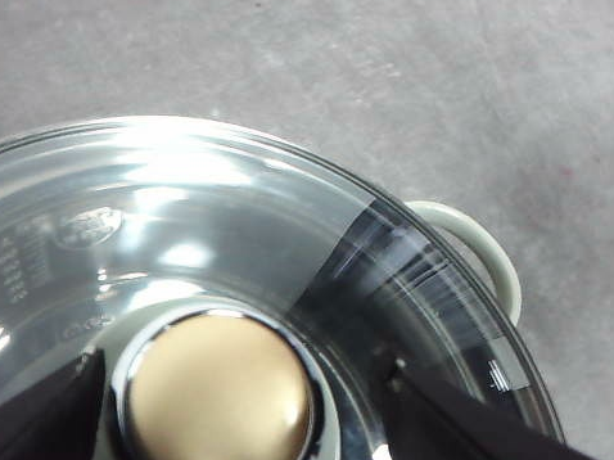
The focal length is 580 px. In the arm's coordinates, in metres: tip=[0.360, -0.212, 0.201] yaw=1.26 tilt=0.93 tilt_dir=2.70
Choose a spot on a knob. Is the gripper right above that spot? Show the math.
Knob: at (219, 407)
Where the gripper would land: (239, 365)
Gap right in the picture ≈ -0.006 m
Gap up in the picture ≈ -0.011 m
Picture right, in the arm's axes = (cos(yaw), sin(yaw)) = (cos(1.26), sin(1.26)) = (0.306, 0.952)
Picture up, in the arm's axes = (-sin(yaw), cos(yaw)) = (-0.952, 0.306)
Move = gap right × picture right + gap up × picture up = -0.006 × (0.306, 0.952) + (-0.011) × (-0.952, 0.306) = (0.009, -0.009) m
Goal = tip + move = (0.360, -0.212) + (0.009, -0.009) = (0.369, -0.221) m
Length of the move = √(0.009² + (-0.009)²) = 0.013 m
Lined up (within 0.02 m)? 0.013 < 0.02, so yes
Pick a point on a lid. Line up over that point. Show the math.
Lid: at (76, 248)
Where the gripper would land: (239, 365)
Gap right in the picture ≈ -0.051 m
Gap up in the picture ≈ 0.071 m
Picture right, in the arm's axes = (cos(yaw), sin(yaw)) = (cos(1.26), sin(1.26)) = (0.306, 0.952)
Picture up, in the arm's axes = (-sin(yaw), cos(yaw)) = (-0.952, 0.306)
Move = gap right × picture right + gap up × picture up = -0.051 × (0.306, 0.952) + 0.071 × (-0.952, 0.306) = (-0.083, -0.027) m
Goal = tip + move = (0.360, -0.212) + (-0.083, -0.027) = (0.277, -0.239) m
Length of the move = √((-0.083)² + (-0.027)²) = 0.087 m
Already lined up (within 0.02 m)? 0.087 ≥ 0.02, so no
